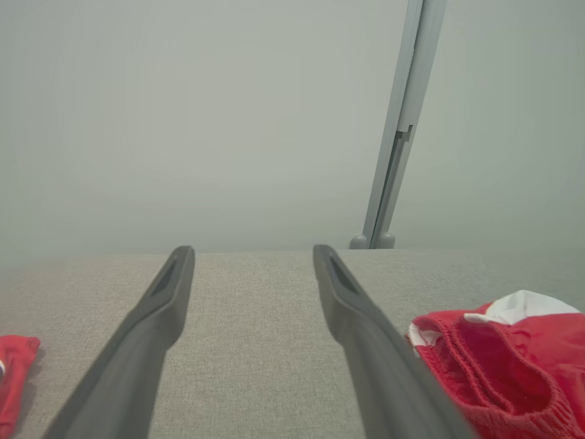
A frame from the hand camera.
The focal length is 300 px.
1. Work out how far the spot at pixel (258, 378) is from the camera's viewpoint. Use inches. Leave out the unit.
9.2
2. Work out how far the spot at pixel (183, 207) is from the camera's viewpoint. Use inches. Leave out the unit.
25.8
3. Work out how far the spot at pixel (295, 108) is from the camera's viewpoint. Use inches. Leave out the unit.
24.2
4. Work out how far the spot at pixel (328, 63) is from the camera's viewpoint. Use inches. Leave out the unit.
23.2
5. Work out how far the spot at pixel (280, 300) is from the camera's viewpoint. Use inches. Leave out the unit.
12.7
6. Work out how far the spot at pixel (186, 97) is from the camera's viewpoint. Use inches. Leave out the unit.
22.3
